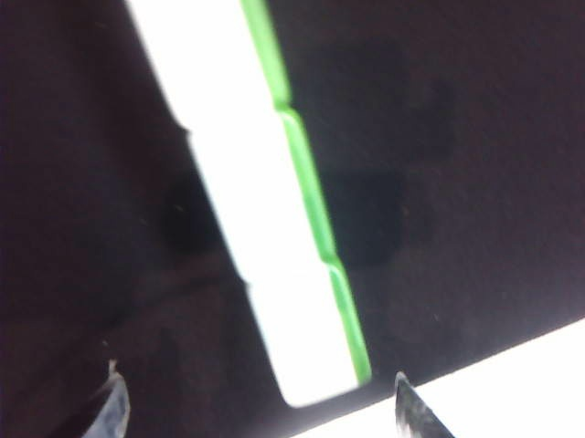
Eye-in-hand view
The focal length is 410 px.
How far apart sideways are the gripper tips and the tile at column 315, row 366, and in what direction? 1.3 centimeters right.
